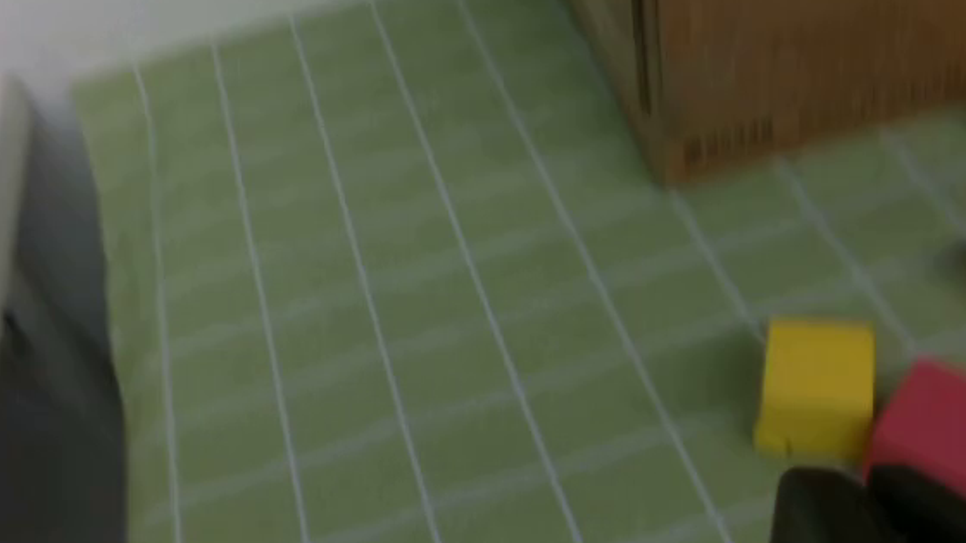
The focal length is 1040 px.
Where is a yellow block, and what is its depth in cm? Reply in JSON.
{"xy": [818, 378], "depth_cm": 37.4}
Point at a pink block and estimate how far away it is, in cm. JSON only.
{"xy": [937, 428], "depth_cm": 35.1}
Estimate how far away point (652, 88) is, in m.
0.450
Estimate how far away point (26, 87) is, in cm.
65.8
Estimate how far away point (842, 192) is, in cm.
47.4
